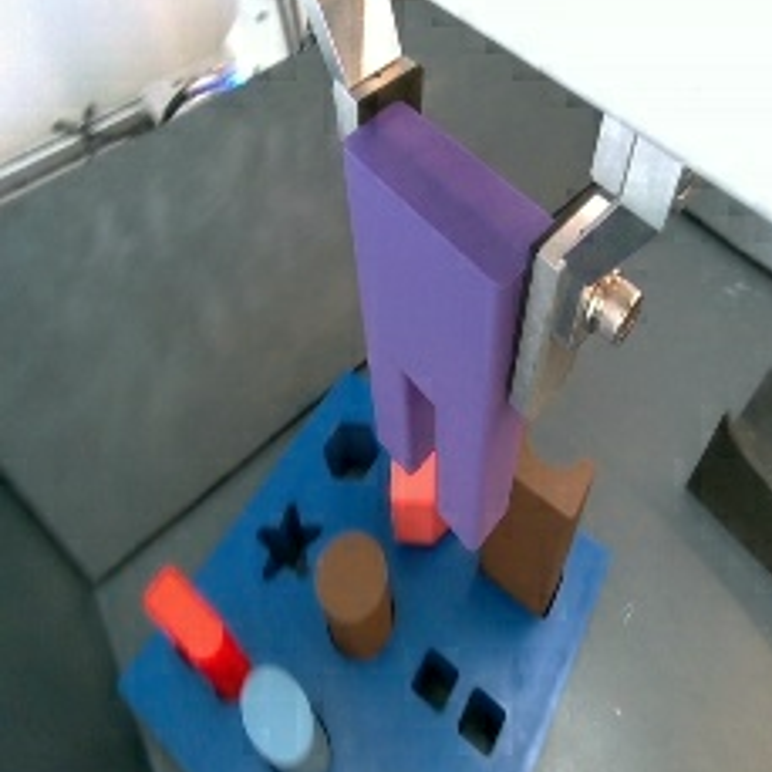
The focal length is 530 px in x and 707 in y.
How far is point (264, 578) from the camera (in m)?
0.354
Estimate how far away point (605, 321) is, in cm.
11.0
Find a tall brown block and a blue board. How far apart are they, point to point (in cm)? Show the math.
Tall brown block: pixel (352, 581), depth: about 29.7 cm
Blue board: pixel (463, 766), depth: about 29.7 cm
Difference across the image: about 10.1 cm
Depth difference = 29.7 - 29.7 = 0.0 cm
Total distance = sqrt(difference across the image^2 + depth difference^2) = sqrt(10.1^2 + 0.0^2) = 10.1 cm
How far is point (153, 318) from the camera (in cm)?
41.0
